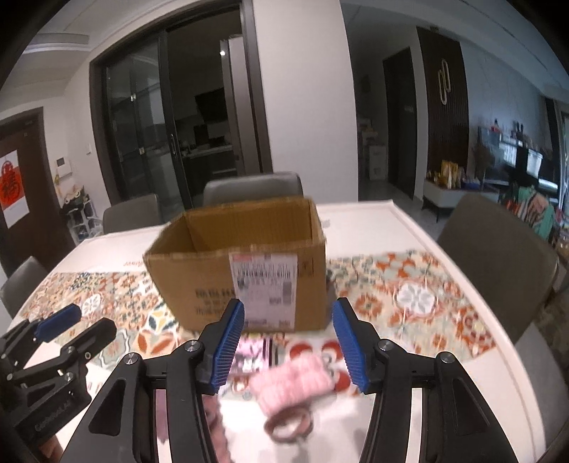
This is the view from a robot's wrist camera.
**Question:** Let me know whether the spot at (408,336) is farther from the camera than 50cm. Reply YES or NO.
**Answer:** NO.

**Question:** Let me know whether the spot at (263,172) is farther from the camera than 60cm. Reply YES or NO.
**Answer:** YES.

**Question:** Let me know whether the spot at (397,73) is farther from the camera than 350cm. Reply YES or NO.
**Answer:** NO.

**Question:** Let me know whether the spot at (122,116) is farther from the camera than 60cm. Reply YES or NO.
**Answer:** YES.

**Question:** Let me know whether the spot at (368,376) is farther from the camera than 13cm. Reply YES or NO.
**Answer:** NO.

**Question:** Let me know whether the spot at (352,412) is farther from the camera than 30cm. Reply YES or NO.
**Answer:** NO.

